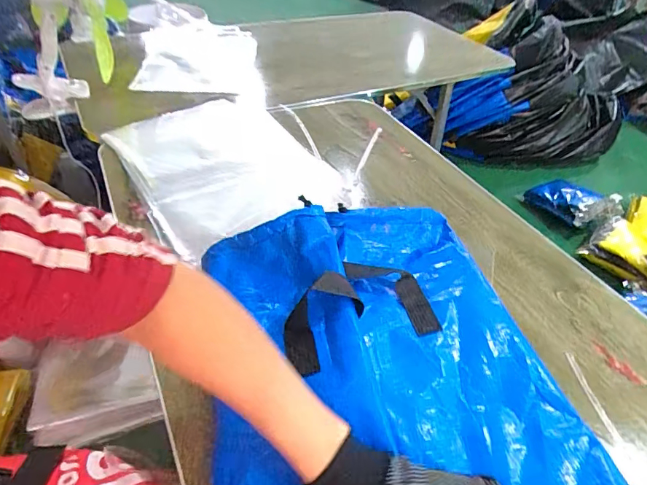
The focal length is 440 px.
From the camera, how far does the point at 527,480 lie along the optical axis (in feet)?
1.33

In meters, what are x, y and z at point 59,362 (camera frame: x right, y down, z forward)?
(-0.562, 0.254, 0.989)

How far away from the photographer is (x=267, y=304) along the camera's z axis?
1.589ft

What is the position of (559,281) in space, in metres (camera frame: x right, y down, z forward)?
(0.342, 0.057, 0.610)

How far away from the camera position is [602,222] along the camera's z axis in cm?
134.0

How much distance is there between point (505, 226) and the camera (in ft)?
2.24

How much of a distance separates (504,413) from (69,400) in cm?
83.2

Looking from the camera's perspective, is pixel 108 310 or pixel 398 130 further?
pixel 398 130

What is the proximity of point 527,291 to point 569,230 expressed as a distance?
0.94m

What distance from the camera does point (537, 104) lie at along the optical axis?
158.6cm

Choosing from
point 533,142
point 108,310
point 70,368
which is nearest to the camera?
point 108,310

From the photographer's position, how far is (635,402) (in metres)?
0.48

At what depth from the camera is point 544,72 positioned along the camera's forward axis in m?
1.58

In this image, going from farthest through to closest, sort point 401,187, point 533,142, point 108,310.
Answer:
point 533,142 > point 401,187 > point 108,310

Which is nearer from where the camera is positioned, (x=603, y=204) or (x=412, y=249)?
(x=412, y=249)

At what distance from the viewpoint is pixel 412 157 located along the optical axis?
2.768 feet

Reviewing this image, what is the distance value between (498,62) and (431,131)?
337mm

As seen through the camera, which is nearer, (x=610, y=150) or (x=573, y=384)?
(x=573, y=384)

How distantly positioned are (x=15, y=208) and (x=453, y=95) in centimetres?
144.3

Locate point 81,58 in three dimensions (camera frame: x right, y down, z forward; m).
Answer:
(-0.590, -0.453, 1.099)

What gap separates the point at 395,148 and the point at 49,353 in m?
0.83

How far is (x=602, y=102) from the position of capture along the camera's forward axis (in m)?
1.87

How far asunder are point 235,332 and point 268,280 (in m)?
0.13
